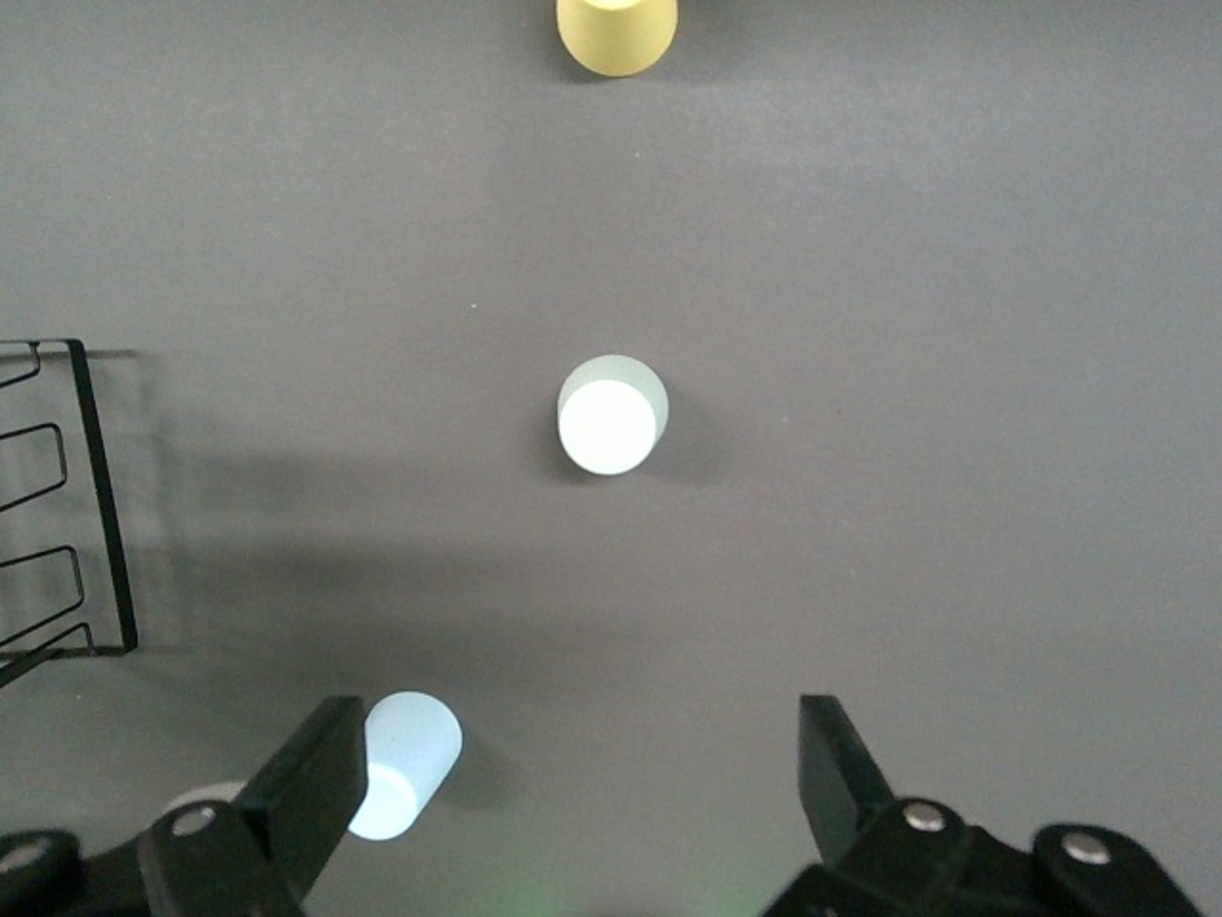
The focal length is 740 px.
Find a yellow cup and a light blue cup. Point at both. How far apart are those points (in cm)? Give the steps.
Yellow cup: at (615, 29), depth: about 41.1 cm
Light blue cup: at (403, 767), depth: about 48.9 cm
Difference in the image plane: about 46.7 cm
Depth difference = 48.9 - 41.1 = 7.8 cm
Straight-line distance = sqrt(difference in the image plane^2 + depth difference^2) = sqrt(46.7^2 + 7.8^2) = 47.3 cm
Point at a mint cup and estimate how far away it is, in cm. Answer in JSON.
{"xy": [611, 415], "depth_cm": 42.7}
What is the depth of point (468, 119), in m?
0.478
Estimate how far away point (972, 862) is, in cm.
9.8
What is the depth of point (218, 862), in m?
0.095
